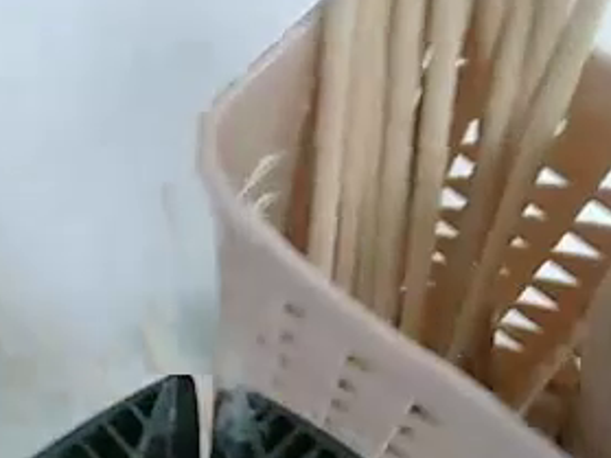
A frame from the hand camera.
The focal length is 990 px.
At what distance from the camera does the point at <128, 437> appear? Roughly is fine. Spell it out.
Twelve centimetres

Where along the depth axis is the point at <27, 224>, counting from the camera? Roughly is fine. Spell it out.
Thirty-five centimetres

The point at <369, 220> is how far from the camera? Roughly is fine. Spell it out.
Twenty-three centimetres

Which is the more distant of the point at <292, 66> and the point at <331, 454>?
The point at <292, 66>

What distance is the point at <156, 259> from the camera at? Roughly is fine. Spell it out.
Thirty-five centimetres

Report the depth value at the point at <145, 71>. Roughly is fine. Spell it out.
Thirty-nine centimetres

